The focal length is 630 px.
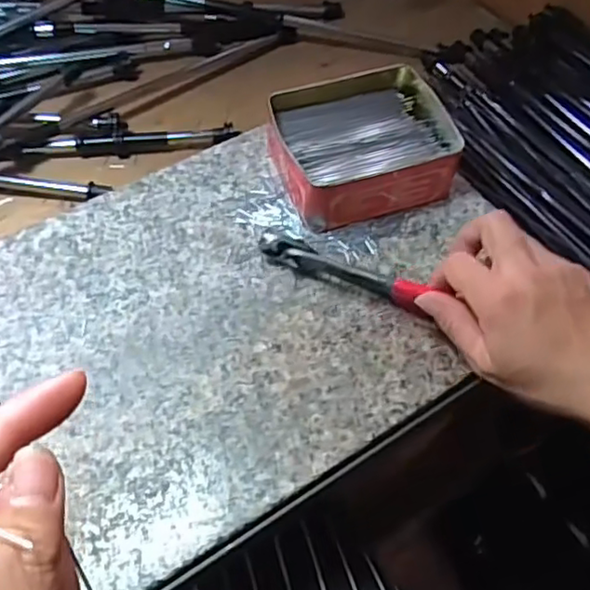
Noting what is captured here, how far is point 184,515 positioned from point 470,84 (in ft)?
1.43

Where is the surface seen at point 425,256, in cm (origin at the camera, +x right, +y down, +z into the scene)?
(9.2, -2.7, 44.4)

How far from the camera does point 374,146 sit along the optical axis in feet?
1.50

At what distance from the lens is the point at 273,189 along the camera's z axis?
0.47 metres

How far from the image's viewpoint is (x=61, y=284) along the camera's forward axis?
1.385ft

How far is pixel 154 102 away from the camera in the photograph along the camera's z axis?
552mm

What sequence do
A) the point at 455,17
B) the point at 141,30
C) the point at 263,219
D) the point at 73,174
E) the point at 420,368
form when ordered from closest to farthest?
the point at 420,368, the point at 263,219, the point at 73,174, the point at 141,30, the point at 455,17

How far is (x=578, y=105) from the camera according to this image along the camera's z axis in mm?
542

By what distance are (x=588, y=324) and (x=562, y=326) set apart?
0.02m

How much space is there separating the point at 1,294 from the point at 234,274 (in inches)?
6.04

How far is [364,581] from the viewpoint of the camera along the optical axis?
46.8cm

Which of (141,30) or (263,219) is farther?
(141,30)

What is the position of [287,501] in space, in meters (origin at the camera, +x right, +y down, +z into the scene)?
(-0.004, 0.115, 0.351)

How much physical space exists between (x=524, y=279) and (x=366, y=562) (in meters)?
0.27

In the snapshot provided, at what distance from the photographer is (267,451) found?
0.36m

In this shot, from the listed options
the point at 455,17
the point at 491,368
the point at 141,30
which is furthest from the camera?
the point at 455,17

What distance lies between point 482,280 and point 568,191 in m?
0.17

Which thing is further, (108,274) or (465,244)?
(108,274)

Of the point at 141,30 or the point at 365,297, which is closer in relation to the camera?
the point at 365,297

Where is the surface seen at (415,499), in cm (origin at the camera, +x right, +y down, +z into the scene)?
(19.6, 33.2, 102.5)

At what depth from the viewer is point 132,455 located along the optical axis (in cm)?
36.0

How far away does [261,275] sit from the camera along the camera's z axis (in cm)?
43.1

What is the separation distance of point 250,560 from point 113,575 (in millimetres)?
161
